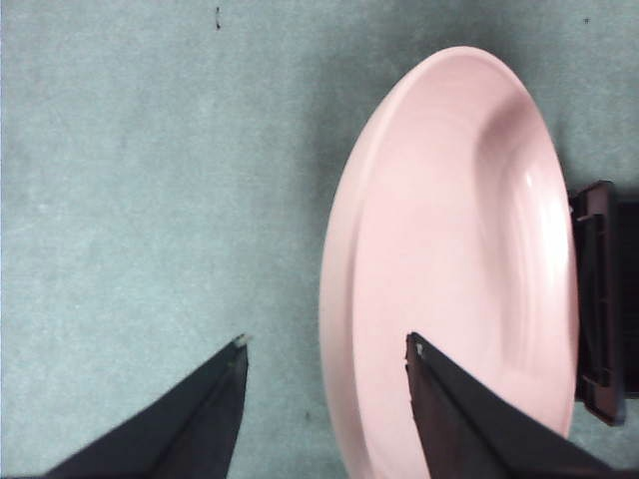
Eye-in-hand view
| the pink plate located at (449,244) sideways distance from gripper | 0.060 meters right |
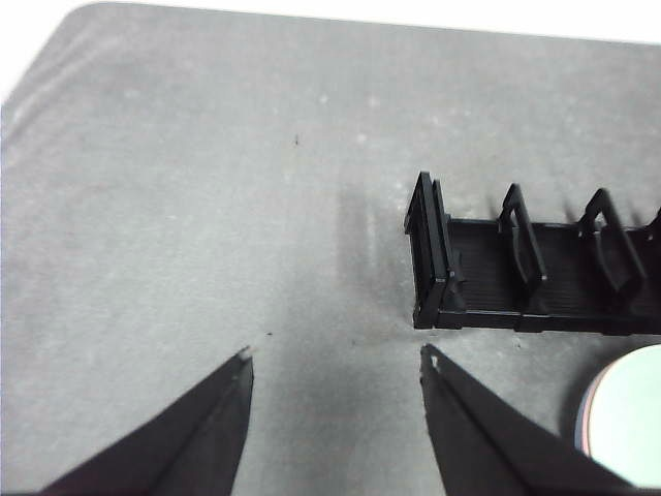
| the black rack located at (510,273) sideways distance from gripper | 0.162 meters right |
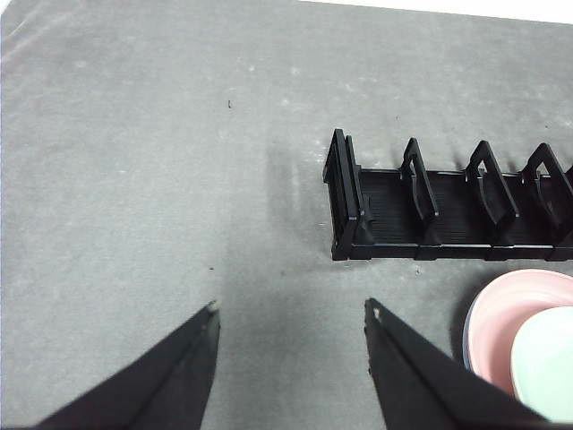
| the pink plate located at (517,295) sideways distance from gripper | 0.222 meters right |
